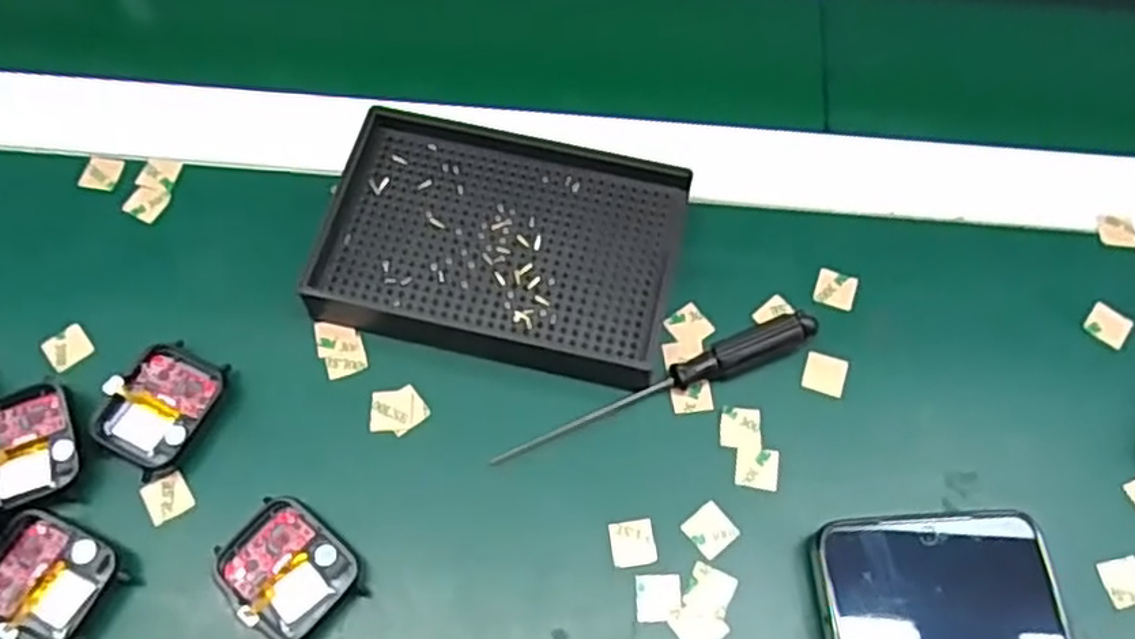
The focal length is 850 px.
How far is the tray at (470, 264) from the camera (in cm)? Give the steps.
Opposite edges: (330, 208), (672, 282)
Real size across the view ≈ 14.1 cm
Apparent size = sqrt((672 - 330)^2 + (282 - 208)^2) = 350 px
Depth = focal length * real size / apparent size = 850 * 14.1 / 350 = 34.2 cm
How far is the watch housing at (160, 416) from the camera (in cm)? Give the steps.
Opposite edges: (188, 349), (119, 457)
Real size across the view ≈ 4.8 cm
Apparent size = sqrt((188 - 119)^2 + (457 - 349)^2) = 128 px
Depth = focal length * real size / apparent size = 850 * 4.8 / 128 = 31.9 cm
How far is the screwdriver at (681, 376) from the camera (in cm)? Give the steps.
Opposite edges: (493, 459), (819, 327)
Real size across the view ≈ 13.3 cm
Apparent size = sqrt((819 - 493)^2 + (459 - 327)^2) = 352 px
Depth = focal length * real size / apparent size = 850 * 13.3 / 352 = 32.1 cm
